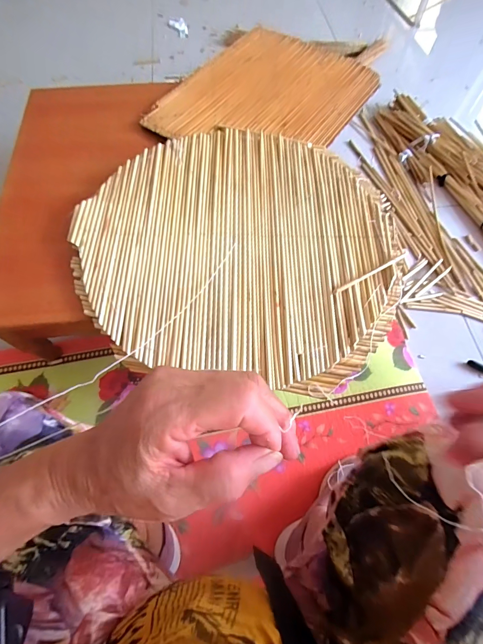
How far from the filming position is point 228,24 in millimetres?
1365

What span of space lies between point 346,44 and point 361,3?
1.531 feet

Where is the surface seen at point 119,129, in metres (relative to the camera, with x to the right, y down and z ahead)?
(-0.280, -0.440, 0.745)

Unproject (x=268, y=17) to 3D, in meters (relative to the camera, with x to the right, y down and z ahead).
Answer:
(0.115, -1.310, 1.398)

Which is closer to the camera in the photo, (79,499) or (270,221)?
(79,499)

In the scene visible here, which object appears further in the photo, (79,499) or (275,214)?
(275,214)

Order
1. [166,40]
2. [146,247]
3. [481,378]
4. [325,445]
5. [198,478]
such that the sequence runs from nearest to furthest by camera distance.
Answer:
1. [198,478]
2. [146,247]
3. [325,445]
4. [481,378]
5. [166,40]

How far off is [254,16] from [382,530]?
185.0 centimetres

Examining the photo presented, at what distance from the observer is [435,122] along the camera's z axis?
1054 millimetres

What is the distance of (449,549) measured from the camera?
25.1 centimetres

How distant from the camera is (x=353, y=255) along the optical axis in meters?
0.590

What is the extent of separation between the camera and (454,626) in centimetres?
24.7

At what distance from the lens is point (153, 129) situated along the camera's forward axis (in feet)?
2.444

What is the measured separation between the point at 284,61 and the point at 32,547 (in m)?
1.092

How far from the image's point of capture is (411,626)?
0.260m

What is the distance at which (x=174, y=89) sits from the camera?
811 millimetres

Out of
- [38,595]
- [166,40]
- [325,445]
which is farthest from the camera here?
[166,40]

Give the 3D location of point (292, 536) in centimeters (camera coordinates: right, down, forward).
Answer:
(9.1, 38.6, 58.7)

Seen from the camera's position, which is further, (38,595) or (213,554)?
(213,554)

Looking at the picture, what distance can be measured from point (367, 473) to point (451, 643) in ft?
0.416

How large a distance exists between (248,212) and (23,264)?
420mm

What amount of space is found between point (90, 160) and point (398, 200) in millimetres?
845

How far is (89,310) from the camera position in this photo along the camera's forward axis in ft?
1.810
